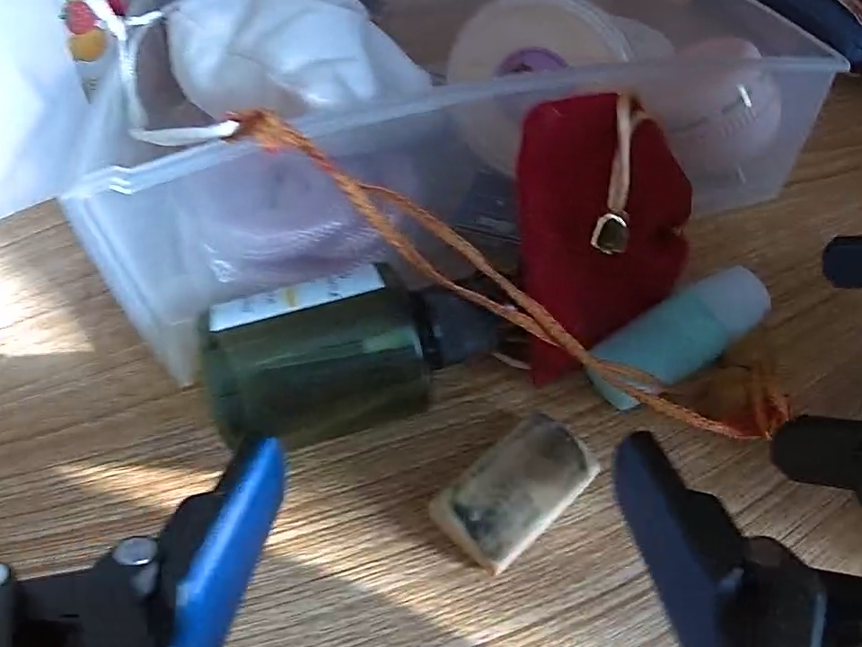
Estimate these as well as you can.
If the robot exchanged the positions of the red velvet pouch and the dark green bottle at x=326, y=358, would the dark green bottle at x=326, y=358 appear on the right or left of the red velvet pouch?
Right.
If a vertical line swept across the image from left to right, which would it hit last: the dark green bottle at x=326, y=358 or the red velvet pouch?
The red velvet pouch.
